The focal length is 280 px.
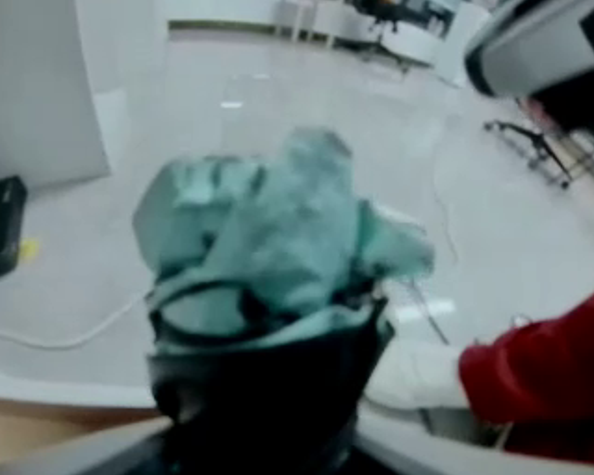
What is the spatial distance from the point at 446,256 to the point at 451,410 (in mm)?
337

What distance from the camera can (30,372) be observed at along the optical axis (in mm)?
237

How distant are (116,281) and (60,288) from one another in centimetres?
9.2

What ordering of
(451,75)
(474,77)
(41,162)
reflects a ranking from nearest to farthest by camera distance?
(474,77)
(41,162)
(451,75)

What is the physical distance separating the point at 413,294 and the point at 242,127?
2.072 feet

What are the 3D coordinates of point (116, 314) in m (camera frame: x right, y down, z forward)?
(-0.253, 0.103, 0.331)

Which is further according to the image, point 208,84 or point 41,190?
point 208,84

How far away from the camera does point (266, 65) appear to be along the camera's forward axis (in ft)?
4.471

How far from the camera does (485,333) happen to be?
0.482 meters

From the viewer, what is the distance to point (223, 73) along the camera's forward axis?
1.150m

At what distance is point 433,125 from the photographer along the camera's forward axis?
1277 mm

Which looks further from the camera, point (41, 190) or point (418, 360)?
point (41, 190)

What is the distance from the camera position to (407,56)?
2.415 metres

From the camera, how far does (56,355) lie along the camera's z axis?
0.265 meters

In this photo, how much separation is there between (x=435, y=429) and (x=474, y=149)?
128.4cm

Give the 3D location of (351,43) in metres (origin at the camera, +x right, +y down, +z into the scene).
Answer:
(0.538, -1.787, 2.403)

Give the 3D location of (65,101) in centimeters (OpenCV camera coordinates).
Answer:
(-40.8, -27.2, 39.7)

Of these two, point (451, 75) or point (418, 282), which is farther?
point (451, 75)

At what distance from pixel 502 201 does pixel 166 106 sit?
117.3 cm

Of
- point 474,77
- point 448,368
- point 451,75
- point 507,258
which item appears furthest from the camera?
point 451,75

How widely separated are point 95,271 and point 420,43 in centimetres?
308.6

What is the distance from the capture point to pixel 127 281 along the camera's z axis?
1.223 ft

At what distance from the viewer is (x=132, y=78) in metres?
0.975
